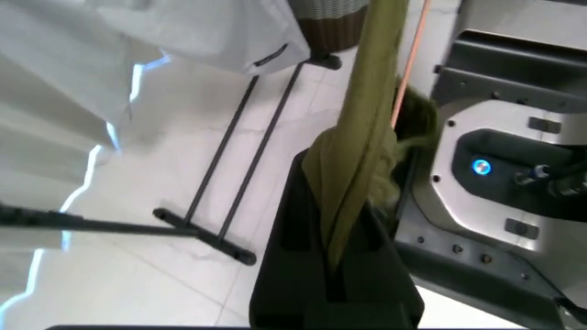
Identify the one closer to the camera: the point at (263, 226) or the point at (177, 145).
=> Out of the point at (263, 226) and the point at (177, 145), closest to the camera is the point at (263, 226).
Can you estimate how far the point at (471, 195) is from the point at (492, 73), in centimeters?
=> The estimated distance from the point at (471, 195) to the point at (492, 73) is 14.2cm.
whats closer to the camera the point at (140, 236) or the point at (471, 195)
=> Of the point at (140, 236) and the point at (471, 195), nearest the camera position is the point at (471, 195).
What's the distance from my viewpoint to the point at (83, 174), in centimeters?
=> The depth of the point at (83, 174) is 118.4cm.
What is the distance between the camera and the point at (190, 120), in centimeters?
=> Seen from the camera, the point at (190, 120) lies at a depth of 114.9cm.
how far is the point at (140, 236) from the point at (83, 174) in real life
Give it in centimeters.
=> Taking depth into account, the point at (83, 174) and the point at (140, 236) are 38.4cm apart.
